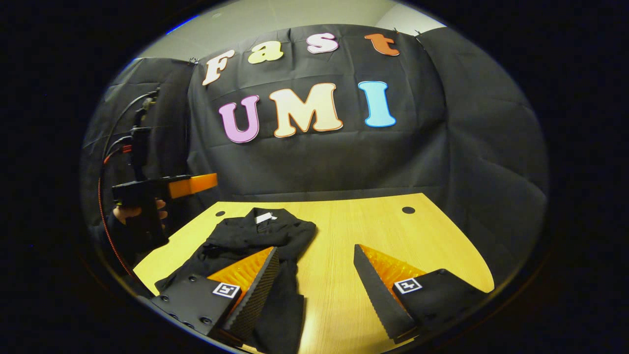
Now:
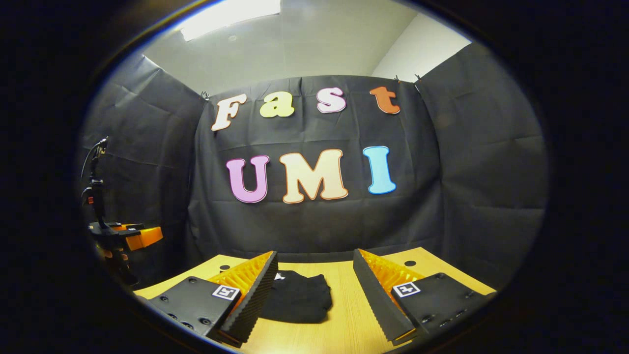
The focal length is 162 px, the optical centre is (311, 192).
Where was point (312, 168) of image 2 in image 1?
[304, 101]
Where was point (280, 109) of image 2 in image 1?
[269, 54]
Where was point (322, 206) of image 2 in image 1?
[316, 139]
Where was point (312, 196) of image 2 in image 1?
[305, 129]
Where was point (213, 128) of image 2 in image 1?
[204, 82]
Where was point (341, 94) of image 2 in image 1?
[332, 38]
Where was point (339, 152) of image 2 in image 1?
[332, 85]
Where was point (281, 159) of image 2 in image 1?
[271, 96]
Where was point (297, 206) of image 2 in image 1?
[290, 141]
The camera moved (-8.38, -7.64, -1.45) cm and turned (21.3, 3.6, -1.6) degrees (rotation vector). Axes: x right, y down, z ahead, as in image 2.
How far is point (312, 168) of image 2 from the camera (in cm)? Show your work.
Same point in image 1: (304, 101)
Lens distortion: too large to triangulate
Estimated depth: about 88.2 cm
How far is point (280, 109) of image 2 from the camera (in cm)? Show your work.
Same point in image 1: (269, 54)
Lens distortion: too large to triangulate
Estimated depth: about 92.8 cm
